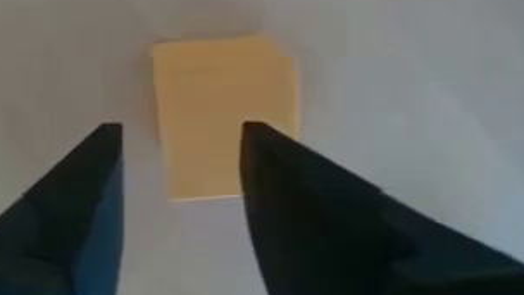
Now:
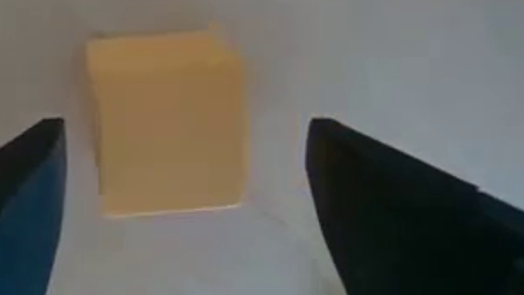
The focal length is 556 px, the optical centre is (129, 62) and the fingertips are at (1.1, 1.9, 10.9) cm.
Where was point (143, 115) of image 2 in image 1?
[203, 106]
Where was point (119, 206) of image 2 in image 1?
[180, 191]
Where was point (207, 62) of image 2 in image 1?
[259, 59]
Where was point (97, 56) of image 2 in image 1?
[158, 57]
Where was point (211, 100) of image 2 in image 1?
[263, 93]
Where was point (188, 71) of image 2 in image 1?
[243, 66]
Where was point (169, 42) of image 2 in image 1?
[224, 42]
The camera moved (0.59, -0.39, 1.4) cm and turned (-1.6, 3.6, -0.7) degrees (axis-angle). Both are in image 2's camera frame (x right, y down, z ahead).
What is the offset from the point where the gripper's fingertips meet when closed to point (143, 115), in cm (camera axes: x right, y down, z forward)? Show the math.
Match in image 1: (203, 106)
Lens distortion: small
Corrected for the turn = (203, 106) rotated by (1.6, -3.6, 0.7) degrees = (167, 91)
Parallax in x = 167 - 143 = 24 px
Pixels from centre = 167 - 129 = 38 px
Depth = (focal length * move right - pixels from centre * move ahead) / parallax = (556 * 0.59 - 38 * 1.4) / 24 = (328.04 - 53.2) / 24 = 274.84 / 24 = 11.5 cm
Right of the camera = (x - centre x) * depth / focal length = (143 - 129) * 11.5 / 556 = 0.3 cm
Down from the camera = (y - centre y) * depth / focal length = (115 - 62) * 11.5 / 556 = 1.1 cm
From the fingertips = (right, down, depth) - fingertips = (0.3, 1.1, 11.5) - (1.1, 1.9, 10.9) = (-0.8, -0.8, 0.6) cm
Would the fingertips close on that exact spot? maybe
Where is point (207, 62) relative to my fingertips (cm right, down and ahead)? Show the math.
Match in image 1: (259, 59)
Lens distortion: small
Corrected for the turn = (259, 59) rotated by (1.6, -3.6, 0.7) degrees = (223, 45)
Parallax in y = 45 - 62 = -17 px
Pixels from centre = 45 - 62 = -17 px
Depth = (focal length * move down - pixels from centre * move ahead) / parallax = (556 * (-0.39) - (-17) * 1.4) / (-17) = (-216.84 - (-23.8)) / (-17) = -193.04 / (-17) = 11.4 cm
Right of the camera = (x - centre x) * depth / focal length = (207 - 129) * 11.4 / 556 = 1.6 cm
Down from the camera = (y - centre y) * depth / focal length = (62 - 62) * 11.4 / 556 = 0.0 cm
From the fingertips = (right, down, depth) - fingertips = (1.6, 0.0, 11.4) - (1.1, 1.9, 10.9) = (0.5, -1.9, 0.5) cm
Would the fingertips close on that exact spot? maybe
